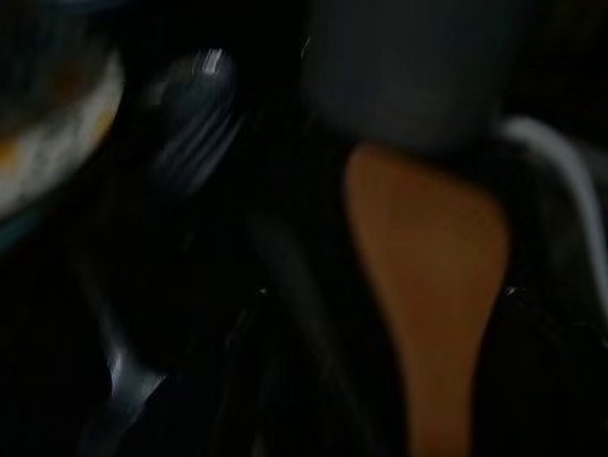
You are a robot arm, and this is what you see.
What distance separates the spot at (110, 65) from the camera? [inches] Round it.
I'd say 10 in.
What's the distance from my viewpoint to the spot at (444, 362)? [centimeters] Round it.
I'd estimate 9 cm.
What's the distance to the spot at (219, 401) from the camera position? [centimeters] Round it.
Roughly 8 cm.
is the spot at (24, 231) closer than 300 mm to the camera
Yep.
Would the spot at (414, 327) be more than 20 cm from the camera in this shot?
Nope.
